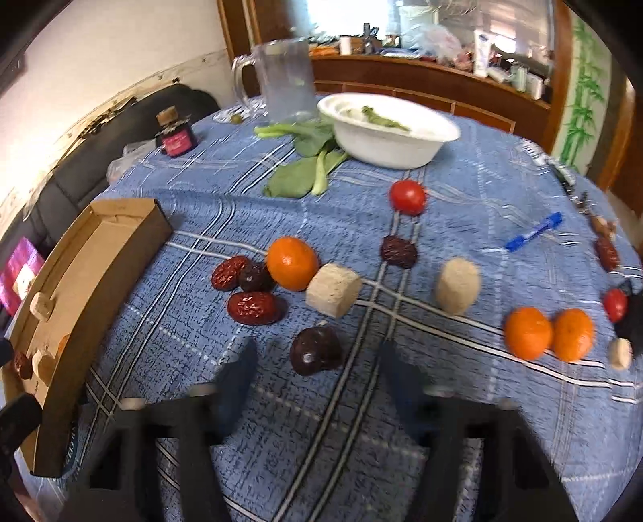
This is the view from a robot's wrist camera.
i need the depth for point 483,107
In inches, please. Round it. Tell me briefly. It's roughly 19 inches from the lens.
If you measured straight from point 287,471 to point 384,132 with a ruler, what would you get? In inches, please. Round it. Tell me briefly. roughly 10 inches
In terms of depth, which comes first from the camera: point 506,308 or point 297,76? Tell me briefly. Point 506,308 is in front.
what is distance between point 483,107 and point 506,308
In inches, please. Round it. Tell me briefly. Close to 29 inches.
Based on this photo, what's the distance between point 297,76 and point 334,204? In inches, please. Round it. Tell me briefly. I'd say 9 inches.
Tell me how far into the scene point 444,292 sits, measured from the camera. In inches, please. Round it. Tell me briefly. It's roughly 5 inches from the lens.
what is distance of point 334,204 to the camera
In inches, please. Round it. Tell me briefly. It's 7 inches away.
